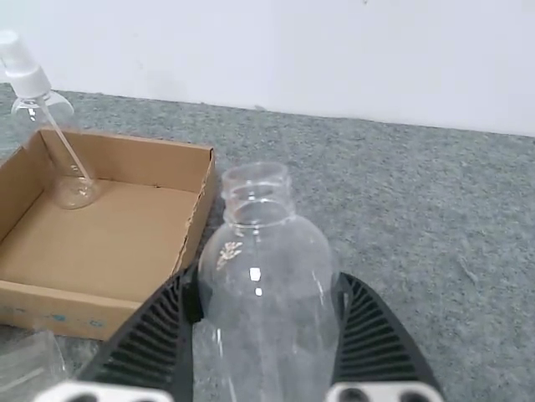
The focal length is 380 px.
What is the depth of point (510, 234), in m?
0.350
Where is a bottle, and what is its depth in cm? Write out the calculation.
Position in the image: (268, 275)
Opposite edges: (199, 282), (335, 282)
Size in pixels = 335 - 199 = 136 px
True size ≈ 4.2 cm
Depth = focal length × true size / size in pixels = 380 × 4.2 / 136 = 11.7 cm
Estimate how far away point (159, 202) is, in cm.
34.4
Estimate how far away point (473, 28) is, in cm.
38.8
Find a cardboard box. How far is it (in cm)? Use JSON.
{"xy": [78, 268], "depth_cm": 29.1}
